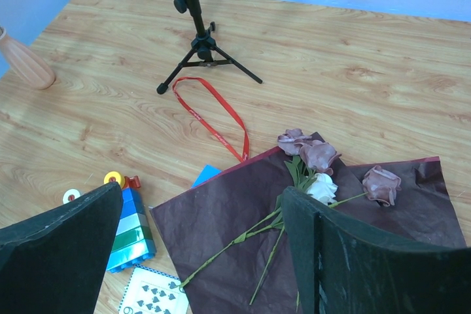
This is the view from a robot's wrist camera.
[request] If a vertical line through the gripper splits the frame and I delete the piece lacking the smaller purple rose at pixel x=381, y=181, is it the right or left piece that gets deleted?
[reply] left
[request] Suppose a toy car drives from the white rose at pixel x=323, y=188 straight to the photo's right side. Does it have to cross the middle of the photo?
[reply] no
